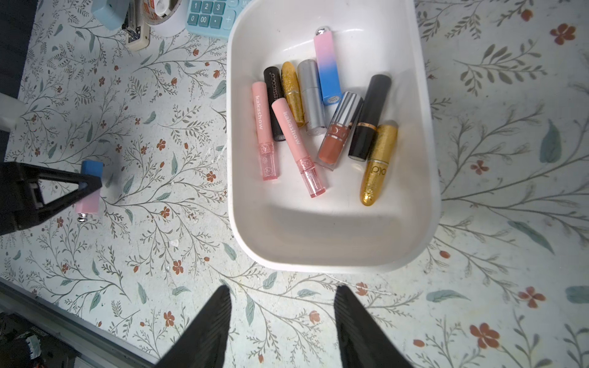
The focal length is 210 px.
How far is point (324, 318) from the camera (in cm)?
21.8
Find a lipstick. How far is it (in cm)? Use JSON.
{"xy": [305, 165], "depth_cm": 21.7}
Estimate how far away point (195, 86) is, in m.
0.306
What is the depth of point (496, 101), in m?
0.192
